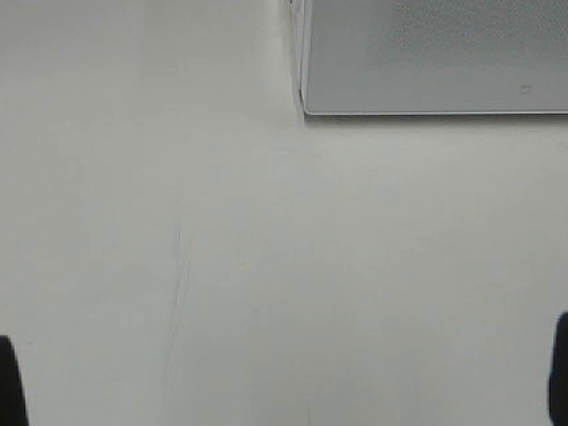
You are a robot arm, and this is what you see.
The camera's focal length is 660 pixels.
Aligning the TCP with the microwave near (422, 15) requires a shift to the right.
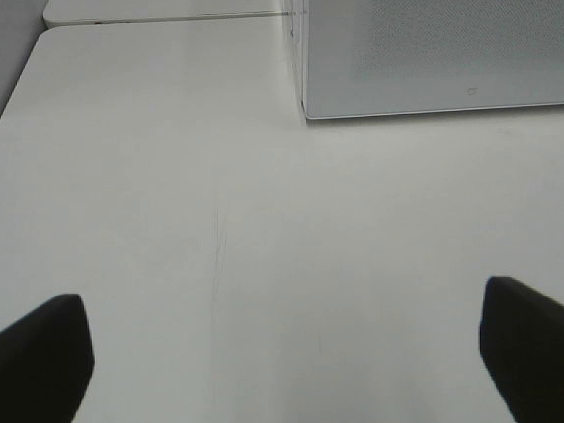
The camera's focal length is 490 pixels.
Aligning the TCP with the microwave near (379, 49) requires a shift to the right.
